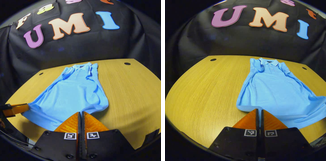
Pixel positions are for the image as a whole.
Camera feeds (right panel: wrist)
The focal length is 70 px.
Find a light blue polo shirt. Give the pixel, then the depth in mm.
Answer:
(274, 91), 259 mm

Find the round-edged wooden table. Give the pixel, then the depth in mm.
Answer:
(207, 89), 267 mm

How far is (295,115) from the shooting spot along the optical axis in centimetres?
14.7

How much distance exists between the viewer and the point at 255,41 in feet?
1.679

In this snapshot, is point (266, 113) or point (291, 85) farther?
point (291, 85)

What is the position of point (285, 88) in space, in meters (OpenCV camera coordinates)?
(0.170, 0.039, 0.271)

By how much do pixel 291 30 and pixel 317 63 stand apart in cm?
50.3

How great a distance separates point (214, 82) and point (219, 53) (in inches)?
17.46

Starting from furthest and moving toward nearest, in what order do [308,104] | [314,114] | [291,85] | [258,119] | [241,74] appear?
[241,74], [291,85], [308,104], [314,114], [258,119]

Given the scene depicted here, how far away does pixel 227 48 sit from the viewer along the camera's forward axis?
22.45 inches

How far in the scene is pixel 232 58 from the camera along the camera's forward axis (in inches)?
21.70

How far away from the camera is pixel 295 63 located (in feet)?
1.837

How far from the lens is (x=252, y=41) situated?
512 mm

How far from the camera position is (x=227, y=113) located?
191 millimetres

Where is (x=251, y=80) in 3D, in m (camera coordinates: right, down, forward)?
(0.026, 0.001, 0.310)

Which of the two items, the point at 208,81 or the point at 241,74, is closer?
the point at 208,81

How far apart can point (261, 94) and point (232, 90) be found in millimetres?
109

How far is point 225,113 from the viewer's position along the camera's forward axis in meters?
0.190

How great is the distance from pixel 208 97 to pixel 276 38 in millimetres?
656
